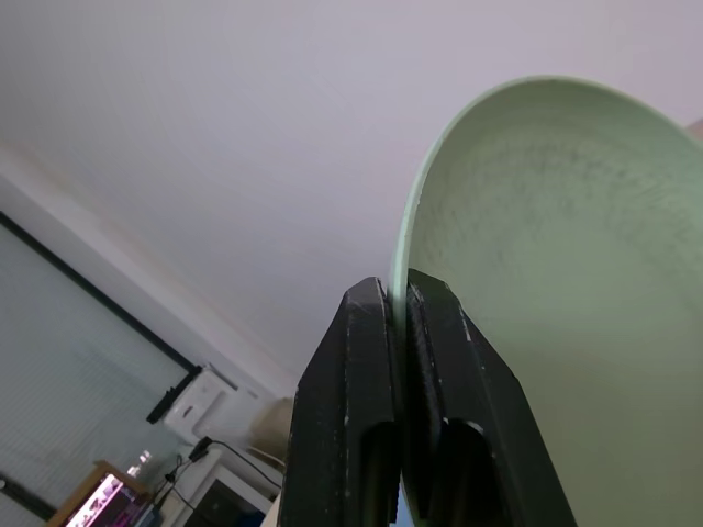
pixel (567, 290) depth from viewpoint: 0.147 metres.
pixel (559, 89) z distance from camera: 0.143 metres.
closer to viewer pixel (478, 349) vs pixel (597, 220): Pixel (478, 349).
